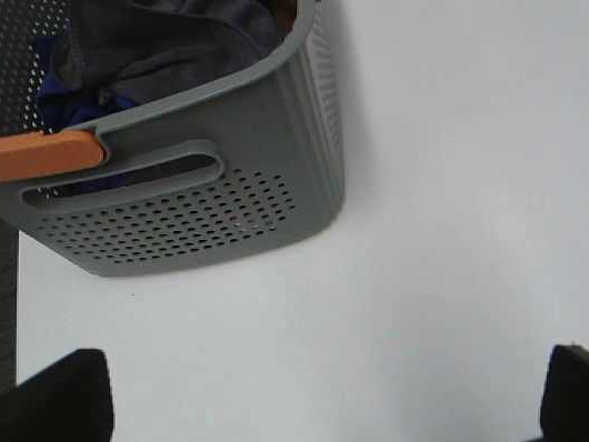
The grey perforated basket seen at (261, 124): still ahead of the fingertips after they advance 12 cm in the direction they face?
Yes
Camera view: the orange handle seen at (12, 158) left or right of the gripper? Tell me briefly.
My answer: left.
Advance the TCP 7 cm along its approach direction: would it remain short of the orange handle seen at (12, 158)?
Yes
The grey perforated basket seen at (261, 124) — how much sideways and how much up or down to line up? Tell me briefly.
Approximately 3.4 cm left and 2.5 cm up.
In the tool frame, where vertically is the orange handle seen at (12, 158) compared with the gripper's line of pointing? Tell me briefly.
1.3 cm up in the wrist view.
